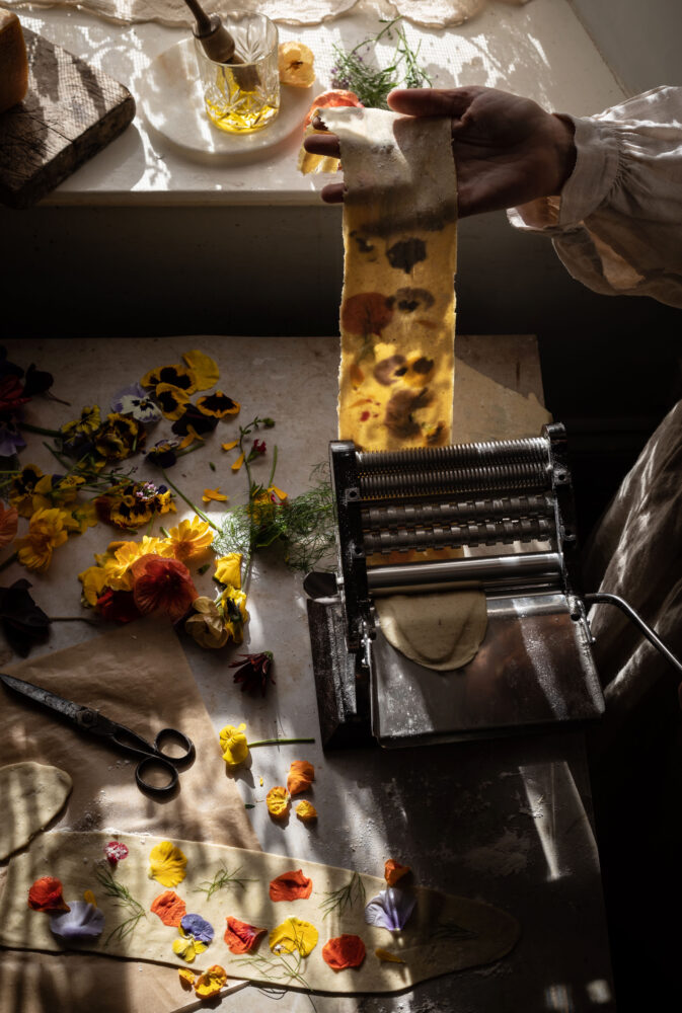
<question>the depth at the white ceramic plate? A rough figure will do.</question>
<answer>117 centimeters</answer>
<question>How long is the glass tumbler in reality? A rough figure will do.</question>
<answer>10 centimeters</answer>
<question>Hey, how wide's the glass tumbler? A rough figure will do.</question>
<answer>7 centimeters</answer>
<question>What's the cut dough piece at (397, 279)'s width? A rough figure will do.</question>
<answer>7 centimeters</answer>
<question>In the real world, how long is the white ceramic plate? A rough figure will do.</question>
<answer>14 centimeters</answer>
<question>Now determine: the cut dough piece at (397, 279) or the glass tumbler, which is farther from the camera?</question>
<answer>the glass tumbler</answer>
